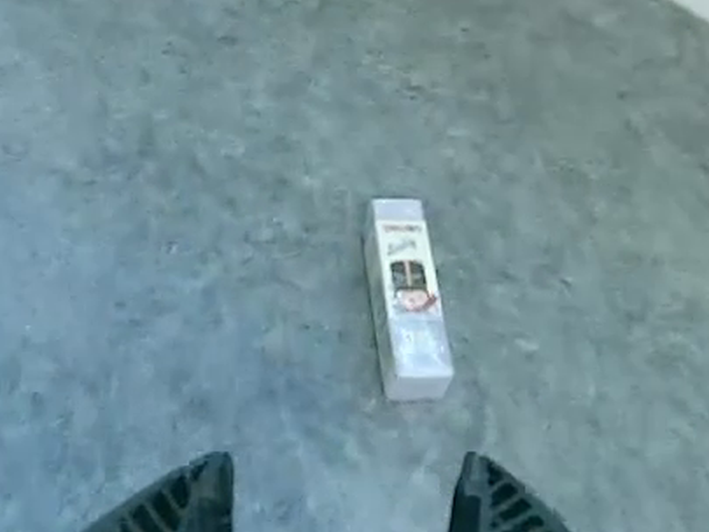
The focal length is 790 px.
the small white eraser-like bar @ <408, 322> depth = 224 mm.
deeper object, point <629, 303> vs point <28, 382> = Point <629, 303>.
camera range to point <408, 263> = 234 mm.
